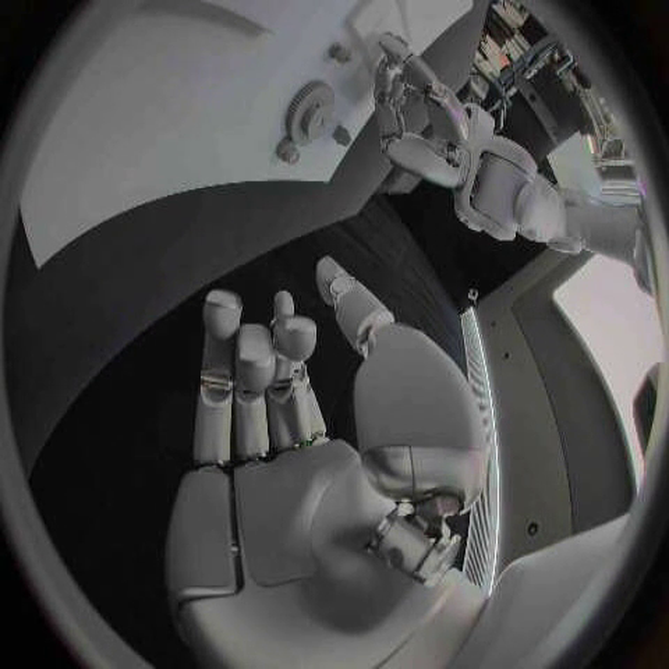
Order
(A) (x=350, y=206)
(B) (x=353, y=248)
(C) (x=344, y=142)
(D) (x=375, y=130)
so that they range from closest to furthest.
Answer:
(C) (x=344, y=142) < (D) (x=375, y=130) < (A) (x=350, y=206) < (B) (x=353, y=248)

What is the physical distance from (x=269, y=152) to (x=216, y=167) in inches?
2.48

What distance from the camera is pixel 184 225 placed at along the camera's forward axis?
143 millimetres

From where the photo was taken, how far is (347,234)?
1.713m

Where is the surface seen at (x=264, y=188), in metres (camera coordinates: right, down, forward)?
(-0.085, -0.152, 0.211)

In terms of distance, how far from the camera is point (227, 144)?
114mm

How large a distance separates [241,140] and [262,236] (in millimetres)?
183

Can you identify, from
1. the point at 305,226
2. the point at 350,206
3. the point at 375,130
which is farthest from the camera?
the point at 350,206

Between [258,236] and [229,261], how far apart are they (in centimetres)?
6.0

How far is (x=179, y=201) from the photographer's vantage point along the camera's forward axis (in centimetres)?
11.9

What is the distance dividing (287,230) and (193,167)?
0.892 ft

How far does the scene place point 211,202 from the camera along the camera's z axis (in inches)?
6.07

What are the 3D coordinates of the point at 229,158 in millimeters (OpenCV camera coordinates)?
(-89, -126, 126)

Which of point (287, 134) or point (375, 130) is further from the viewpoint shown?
point (375, 130)

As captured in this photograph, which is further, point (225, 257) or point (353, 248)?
point (353, 248)

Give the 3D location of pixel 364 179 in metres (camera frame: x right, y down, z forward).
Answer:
(0.105, -0.364, 0.477)

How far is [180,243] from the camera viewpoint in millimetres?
153

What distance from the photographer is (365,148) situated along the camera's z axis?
12.82 inches

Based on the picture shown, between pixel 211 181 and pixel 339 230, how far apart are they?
167.9 cm

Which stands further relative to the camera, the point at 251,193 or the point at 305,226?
the point at 305,226

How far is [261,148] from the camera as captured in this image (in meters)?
0.146

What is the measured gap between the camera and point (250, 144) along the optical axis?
13.2 cm

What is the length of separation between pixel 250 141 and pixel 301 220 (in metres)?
0.264
